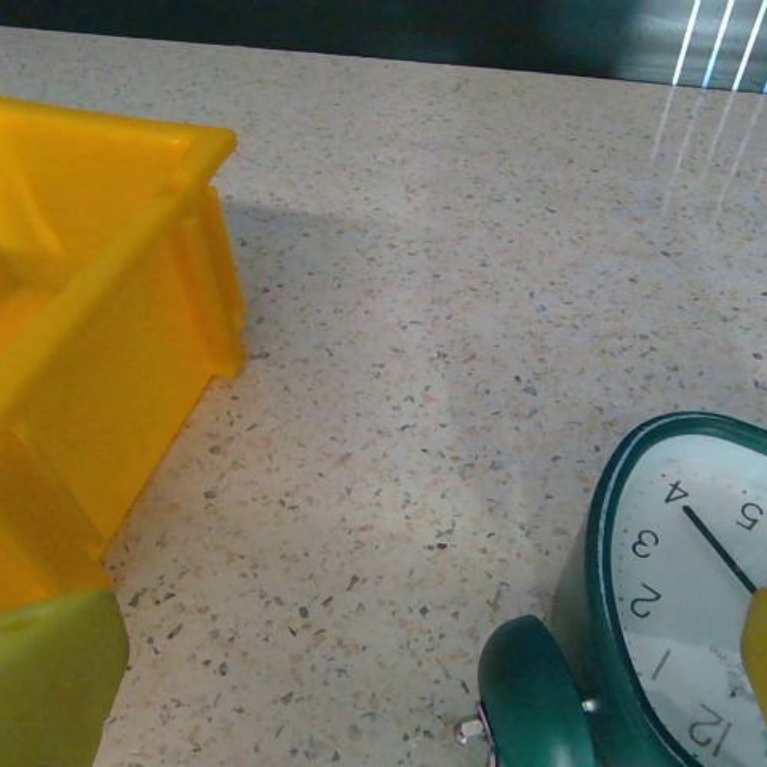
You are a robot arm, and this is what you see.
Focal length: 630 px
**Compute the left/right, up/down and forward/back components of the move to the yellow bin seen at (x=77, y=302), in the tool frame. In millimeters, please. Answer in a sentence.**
Using the gripper's own axes, the move from the fingertips to the yellow bin seen at (x=77, y=302) is 79 mm left, 28 mm up and 66 mm forward.

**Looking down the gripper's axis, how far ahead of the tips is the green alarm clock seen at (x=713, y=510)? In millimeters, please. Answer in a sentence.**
The axial distance from the jaws to the green alarm clock seen at (x=713, y=510) is 47 mm.

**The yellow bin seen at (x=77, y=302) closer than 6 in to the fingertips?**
yes

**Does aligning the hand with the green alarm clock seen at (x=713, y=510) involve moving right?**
yes

